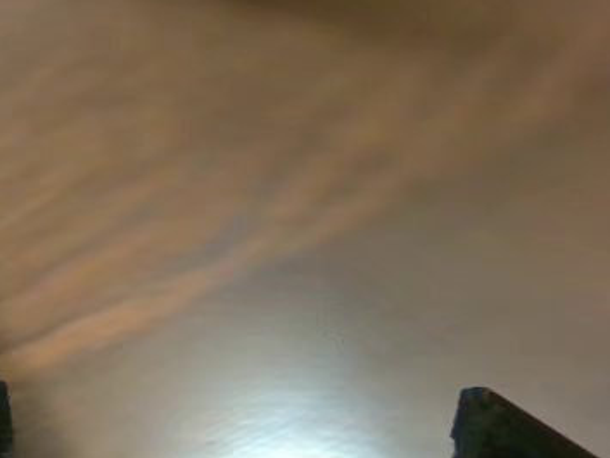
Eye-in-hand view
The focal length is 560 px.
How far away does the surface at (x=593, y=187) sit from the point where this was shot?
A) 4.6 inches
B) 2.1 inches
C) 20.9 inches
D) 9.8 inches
D)
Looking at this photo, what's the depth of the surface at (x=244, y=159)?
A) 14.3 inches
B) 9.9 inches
B)
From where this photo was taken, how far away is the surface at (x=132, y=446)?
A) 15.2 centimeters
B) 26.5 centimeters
B)
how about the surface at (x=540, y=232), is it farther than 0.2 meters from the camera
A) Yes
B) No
A)
